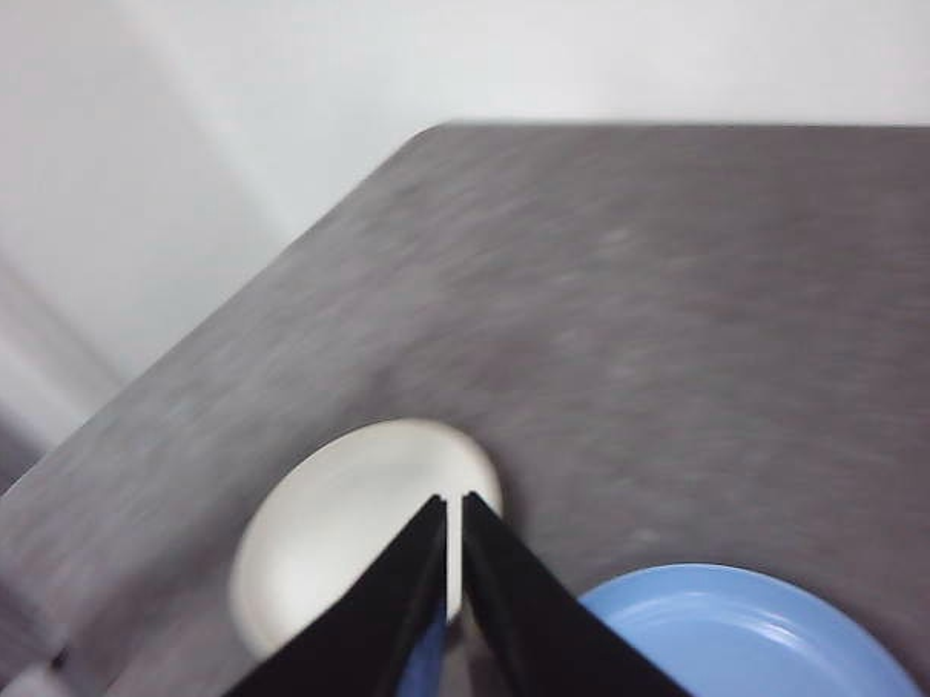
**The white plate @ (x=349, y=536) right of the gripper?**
no

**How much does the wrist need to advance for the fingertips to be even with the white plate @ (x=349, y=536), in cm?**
32.8 centimeters

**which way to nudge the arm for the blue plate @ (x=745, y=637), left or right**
right

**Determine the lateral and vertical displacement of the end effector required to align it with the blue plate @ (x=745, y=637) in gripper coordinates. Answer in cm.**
15.5 centimeters right, 20.4 centimeters down

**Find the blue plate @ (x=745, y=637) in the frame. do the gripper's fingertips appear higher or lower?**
higher

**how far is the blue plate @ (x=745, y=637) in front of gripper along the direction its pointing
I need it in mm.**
185 millimeters

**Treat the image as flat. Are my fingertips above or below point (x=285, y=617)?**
above

